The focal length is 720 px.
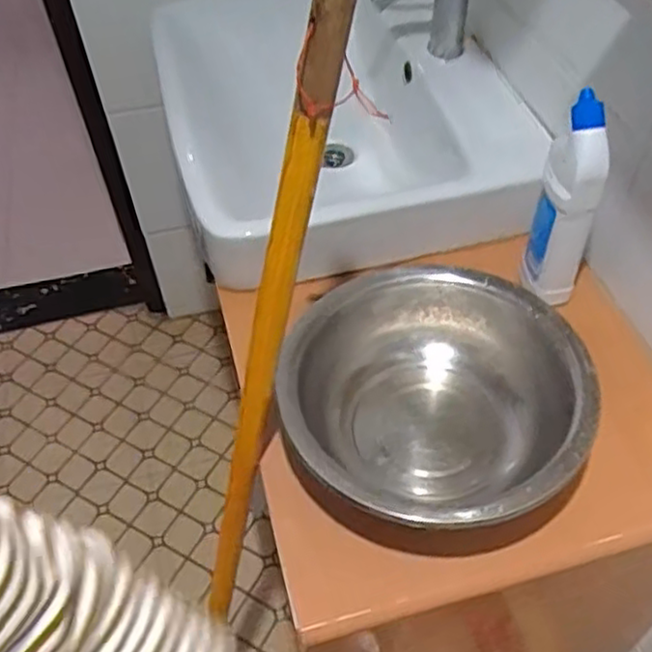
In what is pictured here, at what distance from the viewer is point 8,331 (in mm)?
1770

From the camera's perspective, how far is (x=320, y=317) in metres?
0.74

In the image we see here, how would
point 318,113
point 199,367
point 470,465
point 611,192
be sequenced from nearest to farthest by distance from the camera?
point 318,113 → point 470,465 → point 611,192 → point 199,367

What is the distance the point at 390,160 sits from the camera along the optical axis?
112.1 centimetres

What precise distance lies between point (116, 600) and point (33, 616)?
0.06m

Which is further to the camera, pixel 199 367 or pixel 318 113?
pixel 199 367

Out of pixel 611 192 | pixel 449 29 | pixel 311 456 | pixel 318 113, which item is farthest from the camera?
pixel 449 29

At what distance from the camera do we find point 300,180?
0.52 meters

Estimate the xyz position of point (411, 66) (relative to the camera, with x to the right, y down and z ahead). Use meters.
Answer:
(0.128, -0.386, 1.061)

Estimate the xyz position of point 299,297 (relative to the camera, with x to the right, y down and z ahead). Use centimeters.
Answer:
(-3.1, -3.5, 86.4)

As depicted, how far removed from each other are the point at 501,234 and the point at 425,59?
34.8 centimetres

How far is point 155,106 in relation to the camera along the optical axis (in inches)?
53.81

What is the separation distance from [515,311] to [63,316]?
1.38 metres

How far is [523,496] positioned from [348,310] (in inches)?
10.54

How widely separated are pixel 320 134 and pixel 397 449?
13.88 inches

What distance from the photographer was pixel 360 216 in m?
0.84

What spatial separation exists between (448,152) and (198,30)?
505 mm

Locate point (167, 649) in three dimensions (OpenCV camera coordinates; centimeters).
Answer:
(-8.1, 16.6, 37.0)

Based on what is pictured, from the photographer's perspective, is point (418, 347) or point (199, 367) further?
point (199, 367)

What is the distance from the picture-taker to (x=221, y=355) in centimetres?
168.9

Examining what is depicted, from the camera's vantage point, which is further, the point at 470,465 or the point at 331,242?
the point at 331,242

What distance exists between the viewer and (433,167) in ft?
3.59

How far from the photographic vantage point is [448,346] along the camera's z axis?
0.77 m
